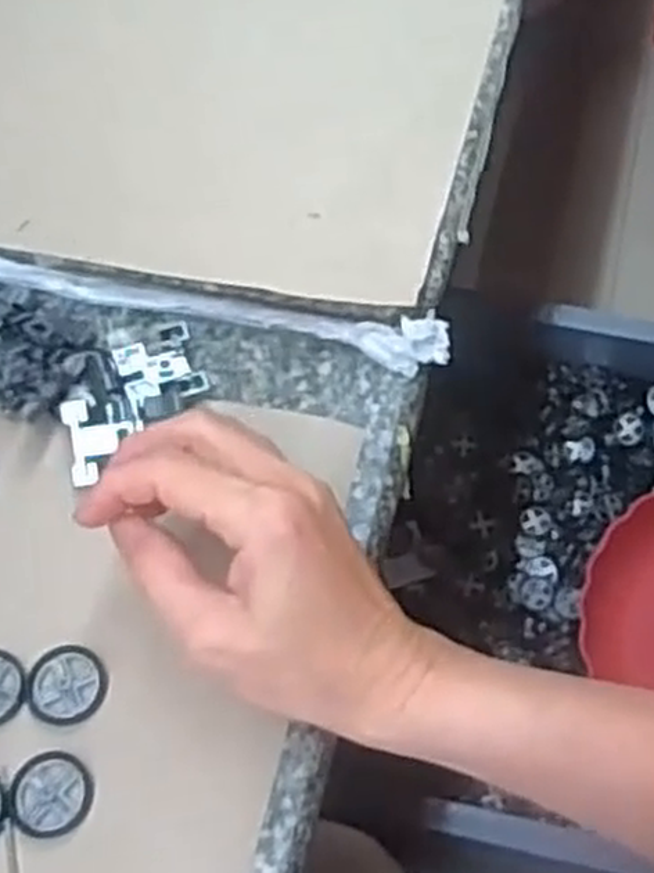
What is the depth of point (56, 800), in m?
0.377
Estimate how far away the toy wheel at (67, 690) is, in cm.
39.5
